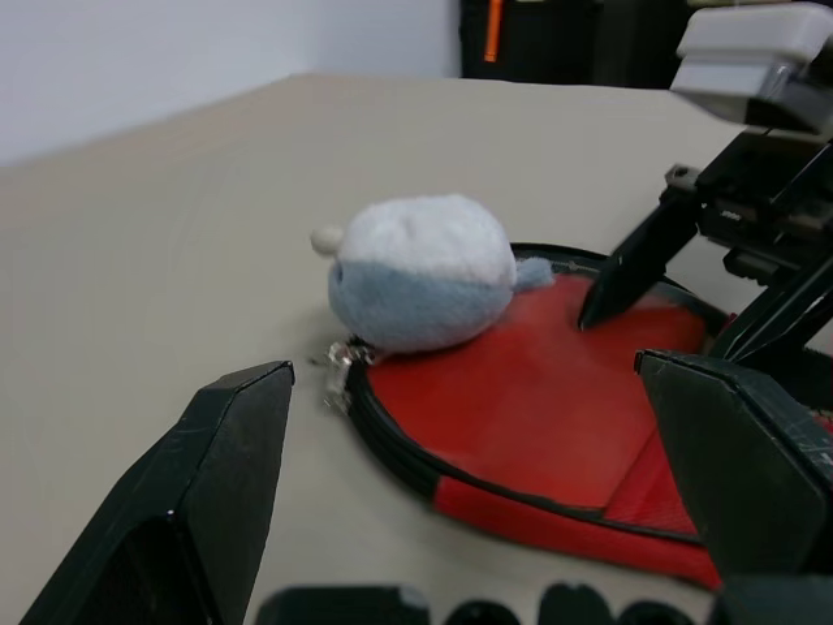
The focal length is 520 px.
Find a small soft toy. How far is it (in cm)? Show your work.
Pixel: (426, 272)
Edge pixels: (329, 301), (510, 245)
Span in pixels = √((510 − 329)² + (301 − 245)²) = 189 px
Actual span ≈ 7.7 cm
Distance = focal length × actual span ÷ span in pixels = 520 × 7.7 ÷ 189 = 21.2 cm
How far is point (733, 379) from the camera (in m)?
0.077
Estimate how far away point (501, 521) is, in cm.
16.5
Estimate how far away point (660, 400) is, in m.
0.097
